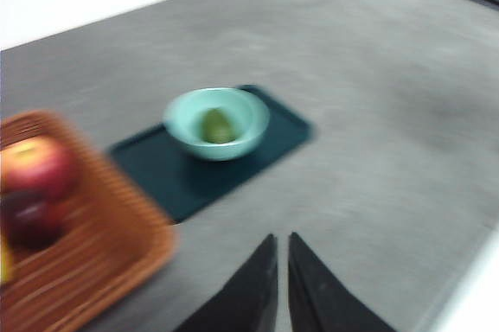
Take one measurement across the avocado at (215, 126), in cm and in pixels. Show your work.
Real size ≈ 4.0 cm
Opposite edges: (201, 130), (230, 123)
Size in pixels = √((230 − 201)² + (130 − 123)²) = 30 px
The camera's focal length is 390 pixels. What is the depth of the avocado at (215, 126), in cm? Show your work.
Distance from the camera = focal length × real size / size in pixels = 390 × 4.0 / 30 = 52.0 cm
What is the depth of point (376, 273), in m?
0.440
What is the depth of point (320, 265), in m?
0.099
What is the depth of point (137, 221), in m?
0.414
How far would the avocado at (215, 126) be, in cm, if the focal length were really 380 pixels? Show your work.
Distance from the camera = focal length × real size / size in pixels = 380 × 4.0 / 30 = 50.7 cm
